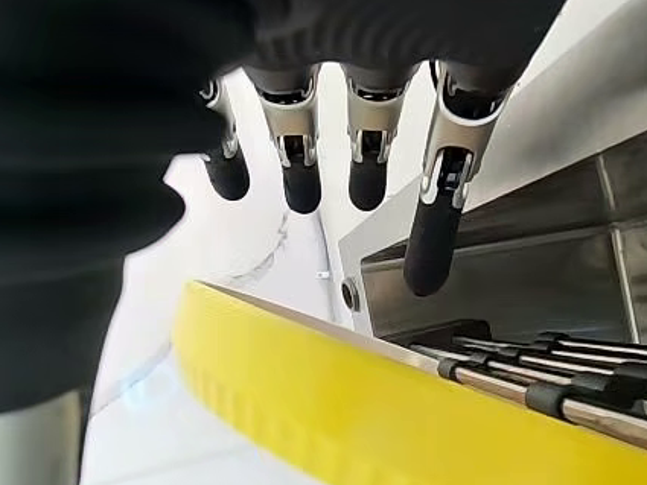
Prompt: Are the camera and point (529, 353) separated by more than 20 inches?
Response: no

Prompt: Quick one: point (79, 239) or point (507, 327), which is farther out from the camera?
Response: point (507, 327)

Prompt: Determine whether point (640, 259) is located at a distance greater than 20 inches from the camera.
Response: no

Prompt: How far off is point (640, 259) from point (507, 327), in inches? Roughly is fine.
Response: 4 inches

